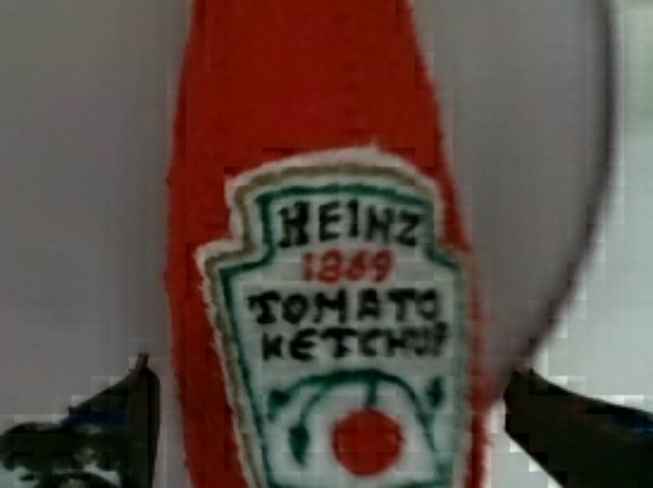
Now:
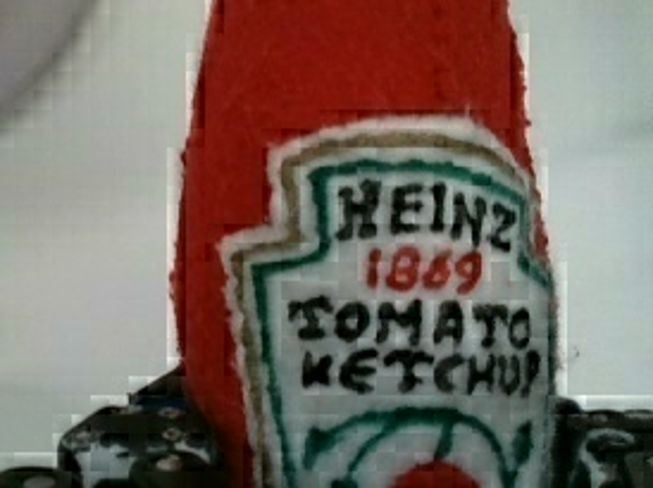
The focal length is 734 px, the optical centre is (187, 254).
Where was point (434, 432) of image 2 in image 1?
moved
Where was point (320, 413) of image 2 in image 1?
moved
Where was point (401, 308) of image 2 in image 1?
moved
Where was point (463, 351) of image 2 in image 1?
moved
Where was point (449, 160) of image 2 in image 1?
moved
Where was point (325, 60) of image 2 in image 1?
moved
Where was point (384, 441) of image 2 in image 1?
moved
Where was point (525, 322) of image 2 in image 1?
moved
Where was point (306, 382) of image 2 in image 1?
moved
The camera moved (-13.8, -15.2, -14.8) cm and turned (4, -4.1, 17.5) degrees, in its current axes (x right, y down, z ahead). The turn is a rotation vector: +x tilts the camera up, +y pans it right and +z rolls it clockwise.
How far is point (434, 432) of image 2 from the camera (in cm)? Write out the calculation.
Match in image 1: it moved, so can't triangulate
Estimated depth ≈ 12.2 cm
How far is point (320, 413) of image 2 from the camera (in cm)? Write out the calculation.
Match in image 1: it moved, so can't triangulate
Estimated depth ≈ 12.3 cm
